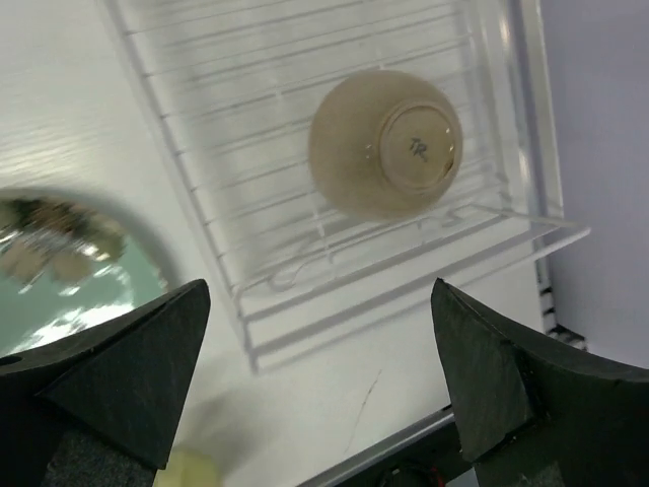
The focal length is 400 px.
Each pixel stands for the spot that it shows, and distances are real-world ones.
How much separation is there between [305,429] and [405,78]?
338 millimetres

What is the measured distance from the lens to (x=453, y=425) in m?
0.459

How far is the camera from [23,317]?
300 mm

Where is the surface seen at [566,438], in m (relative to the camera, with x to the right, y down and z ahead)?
(0.037, 0.031, 0.062)

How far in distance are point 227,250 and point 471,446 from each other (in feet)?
0.887

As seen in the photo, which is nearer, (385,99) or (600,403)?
(600,403)

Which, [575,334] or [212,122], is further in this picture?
[575,334]

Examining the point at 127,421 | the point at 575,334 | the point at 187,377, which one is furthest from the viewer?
the point at 575,334

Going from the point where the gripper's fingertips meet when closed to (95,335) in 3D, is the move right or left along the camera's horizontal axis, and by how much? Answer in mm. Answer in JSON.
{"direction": "left", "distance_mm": 51}

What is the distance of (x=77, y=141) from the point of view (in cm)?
28.8

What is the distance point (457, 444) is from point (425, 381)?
95 mm

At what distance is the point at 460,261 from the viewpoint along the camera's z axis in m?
0.422

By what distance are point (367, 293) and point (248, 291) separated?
0.116m

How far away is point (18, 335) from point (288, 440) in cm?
25.4

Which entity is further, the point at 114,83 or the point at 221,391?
the point at 221,391

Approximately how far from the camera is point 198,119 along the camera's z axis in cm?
31.1

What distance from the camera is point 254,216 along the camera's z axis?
34.1cm

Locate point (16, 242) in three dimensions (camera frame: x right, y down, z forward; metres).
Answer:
(-0.230, 0.001, 0.287)

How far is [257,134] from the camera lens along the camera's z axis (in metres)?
0.328

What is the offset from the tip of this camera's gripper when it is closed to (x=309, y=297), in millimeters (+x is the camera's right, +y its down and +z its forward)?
(-16, 34, 224)

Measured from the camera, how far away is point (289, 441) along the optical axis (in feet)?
1.308

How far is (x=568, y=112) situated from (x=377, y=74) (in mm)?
249

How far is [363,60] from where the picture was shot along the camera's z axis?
1.128 ft

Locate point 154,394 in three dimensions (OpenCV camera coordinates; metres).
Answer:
(-0.048, 0.041, 0.106)

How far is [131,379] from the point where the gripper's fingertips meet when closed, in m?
0.071

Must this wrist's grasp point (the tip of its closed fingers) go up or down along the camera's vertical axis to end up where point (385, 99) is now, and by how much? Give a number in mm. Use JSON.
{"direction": "up", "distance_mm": 110}

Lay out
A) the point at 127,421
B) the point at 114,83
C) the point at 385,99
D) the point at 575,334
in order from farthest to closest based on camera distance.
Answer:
1. the point at 575,334
2. the point at 114,83
3. the point at 385,99
4. the point at 127,421
